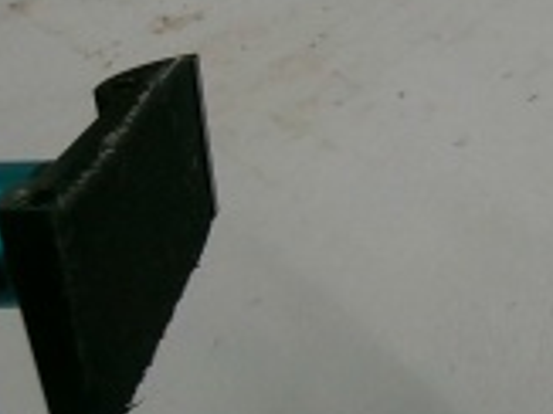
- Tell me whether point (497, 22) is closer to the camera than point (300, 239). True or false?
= False.
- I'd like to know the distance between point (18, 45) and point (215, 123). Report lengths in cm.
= 10
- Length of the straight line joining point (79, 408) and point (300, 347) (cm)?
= 11
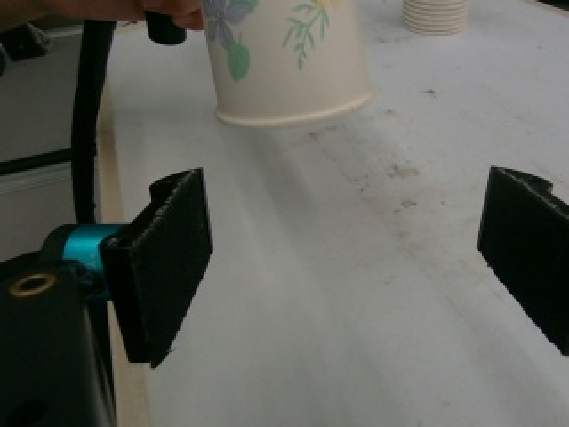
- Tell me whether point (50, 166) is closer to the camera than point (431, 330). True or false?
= False.
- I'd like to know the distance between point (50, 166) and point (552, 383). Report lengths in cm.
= 160
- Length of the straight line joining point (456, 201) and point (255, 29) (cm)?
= 16
